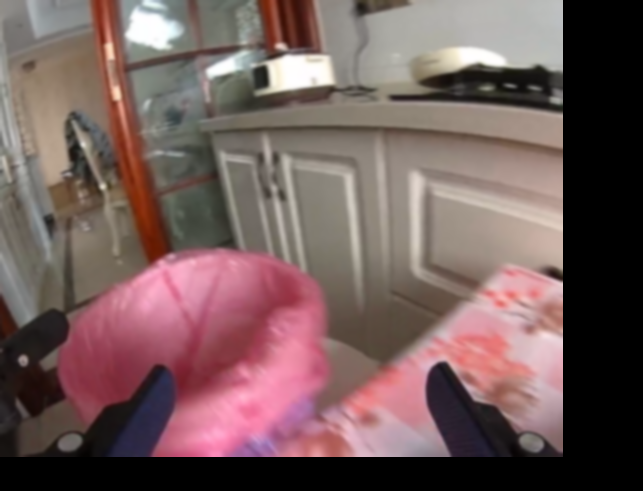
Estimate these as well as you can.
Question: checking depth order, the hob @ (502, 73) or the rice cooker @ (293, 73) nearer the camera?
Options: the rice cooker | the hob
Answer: the hob

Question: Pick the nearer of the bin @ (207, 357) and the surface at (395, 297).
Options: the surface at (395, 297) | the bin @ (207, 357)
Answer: the bin @ (207, 357)

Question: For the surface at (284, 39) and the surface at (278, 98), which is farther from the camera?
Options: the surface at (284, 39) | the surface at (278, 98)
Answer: the surface at (284, 39)

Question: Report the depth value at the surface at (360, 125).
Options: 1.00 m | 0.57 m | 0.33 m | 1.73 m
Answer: 0.57 m

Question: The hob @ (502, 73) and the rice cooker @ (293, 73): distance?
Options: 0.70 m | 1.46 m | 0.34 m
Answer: 0.70 m

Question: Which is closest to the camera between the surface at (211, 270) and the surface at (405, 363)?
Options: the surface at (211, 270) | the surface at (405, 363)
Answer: the surface at (405, 363)

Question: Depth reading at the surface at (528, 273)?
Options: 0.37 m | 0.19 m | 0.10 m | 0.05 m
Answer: 0.37 m

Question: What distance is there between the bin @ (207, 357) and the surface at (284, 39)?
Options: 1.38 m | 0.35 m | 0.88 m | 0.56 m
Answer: 1.38 m

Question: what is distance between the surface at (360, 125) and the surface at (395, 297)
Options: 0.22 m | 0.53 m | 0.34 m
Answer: 0.34 m

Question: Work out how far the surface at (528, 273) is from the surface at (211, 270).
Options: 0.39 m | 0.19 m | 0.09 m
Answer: 0.39 m

